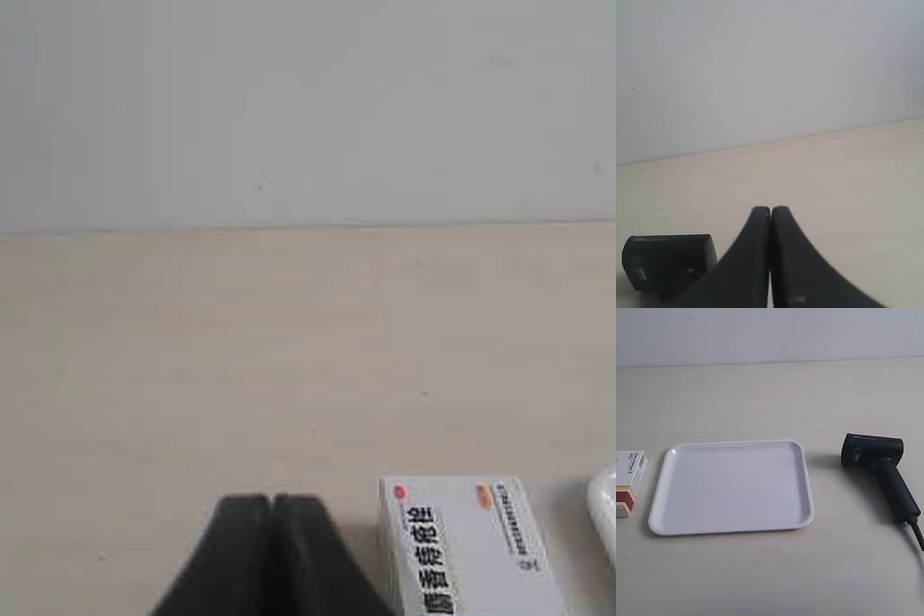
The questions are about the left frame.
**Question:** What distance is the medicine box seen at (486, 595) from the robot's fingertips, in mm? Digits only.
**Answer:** 222

